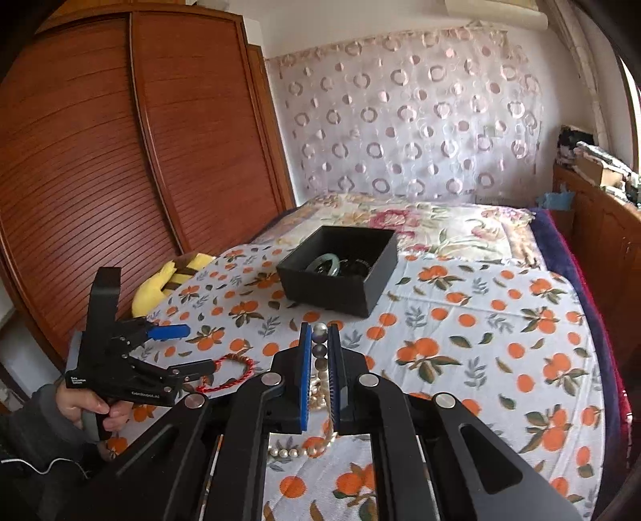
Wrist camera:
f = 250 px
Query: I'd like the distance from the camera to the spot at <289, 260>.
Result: Approximately 0.34 metres.
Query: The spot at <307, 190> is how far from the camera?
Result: Approximately 2.41 metres.
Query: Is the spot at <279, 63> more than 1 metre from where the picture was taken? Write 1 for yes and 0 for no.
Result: 1
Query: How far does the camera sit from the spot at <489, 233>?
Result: Approximately 0.89 metres.
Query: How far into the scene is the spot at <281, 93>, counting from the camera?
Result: Approximately 1.91 metres.
